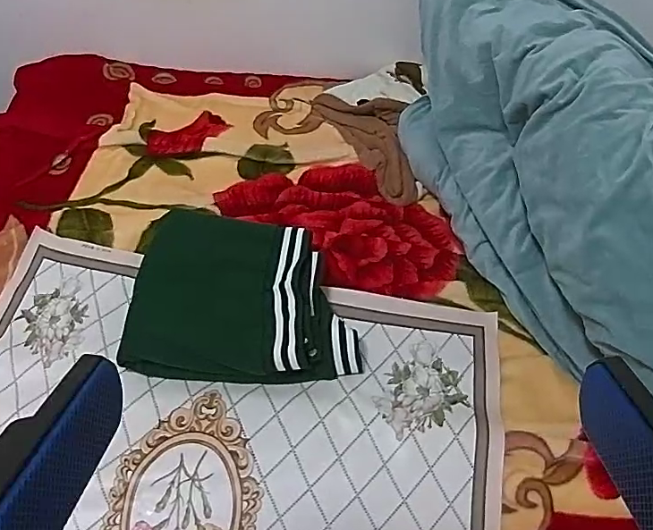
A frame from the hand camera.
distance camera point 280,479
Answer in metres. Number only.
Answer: 0.731
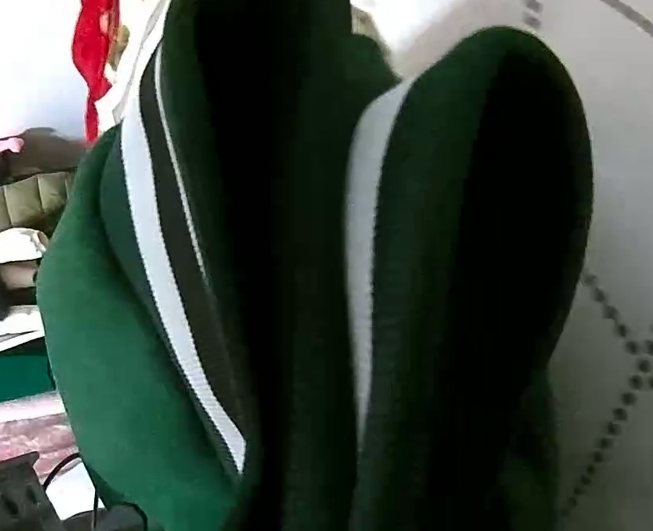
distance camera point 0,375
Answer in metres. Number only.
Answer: 1.330
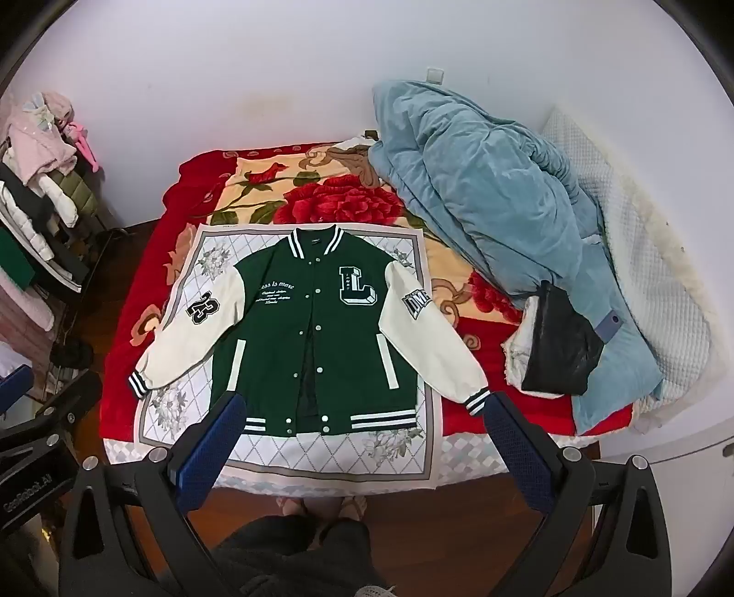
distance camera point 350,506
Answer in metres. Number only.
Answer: 0.826
